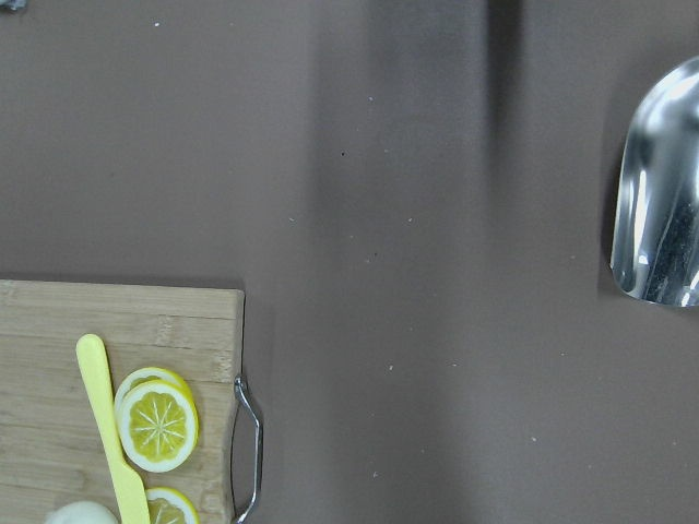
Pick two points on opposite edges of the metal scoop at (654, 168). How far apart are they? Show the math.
Physical size ~ 12.9 cm
Opposite edges: (654, 86), (654, 302)
Size in the image = 302 - 86 = 216 px
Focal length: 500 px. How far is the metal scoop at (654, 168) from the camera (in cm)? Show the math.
Depth = focal length * physical size / size in the image = 500 * 12.9 / 216 = 29.9 cm
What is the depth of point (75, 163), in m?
0.401
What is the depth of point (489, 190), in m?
0.342
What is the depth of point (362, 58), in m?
0.363
